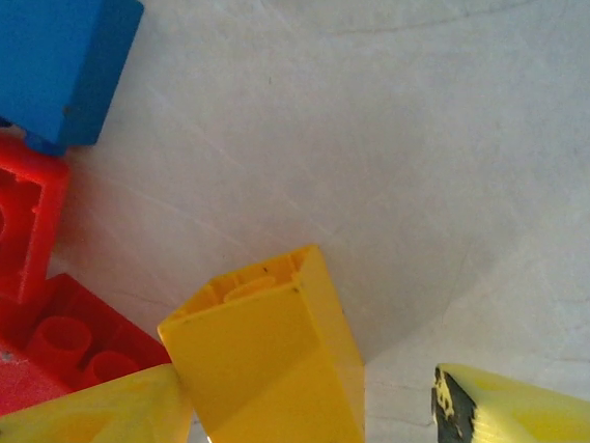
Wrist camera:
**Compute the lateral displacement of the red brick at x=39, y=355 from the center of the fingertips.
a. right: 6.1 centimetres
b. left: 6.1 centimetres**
b

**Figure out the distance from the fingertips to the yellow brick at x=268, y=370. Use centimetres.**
1.6 centimetres.

